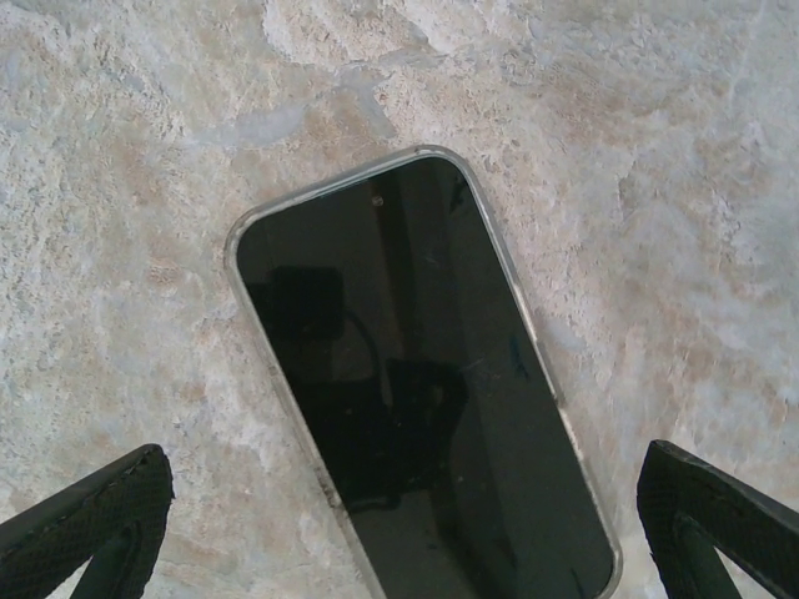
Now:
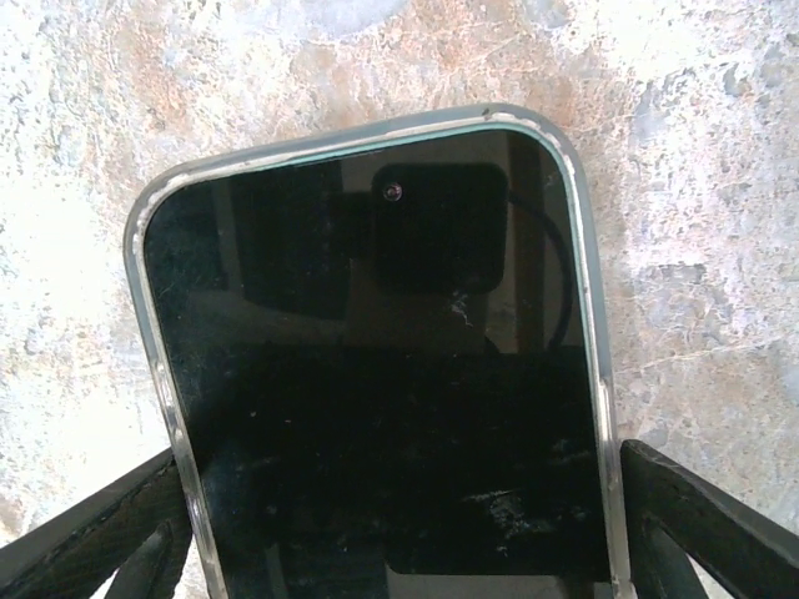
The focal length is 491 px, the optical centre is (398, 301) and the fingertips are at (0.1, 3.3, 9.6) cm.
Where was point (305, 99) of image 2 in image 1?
[242, 183]
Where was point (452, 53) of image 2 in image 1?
[332, 153]
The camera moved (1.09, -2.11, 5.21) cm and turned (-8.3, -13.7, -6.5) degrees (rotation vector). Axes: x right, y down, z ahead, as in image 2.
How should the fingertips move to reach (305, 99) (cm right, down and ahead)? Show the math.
Match in image 1: (242, 183)
Lens distortion: small
With the camera's turn undone = (242, 183) rotated by (8.3, 13.7, 6.5) degrees = (378, 101)
Parallax in x = 378 - 305 = 73 px
Pixels from centre = 378 - 398 = -20 px
Depth = (focal length * move right - pixels from centre * move ahead) / parallax = (491 * 1.09 - (-20) * 5.21) / 73 = (535.19 - (-104.2)) / 73 = 639.39 / 73 = 8.8 cm
Right of the camera = (x - centre x) * depth / focal length = (305 - 398) * 8.8 / 491 = -1.7 cm
Down from the camera = (y - centre y) * depth / focal length = (99 - 301) * 8.8 / 491 = -3.6 cm
Offset = (right, down, depth) - fingertips = (-1.7, -3.6, 8.8) - (0.1, 3.3, 9.6) = (-1.8, -6.9, -0.8) cm
If I closed now, would that point be between the fingertips? no
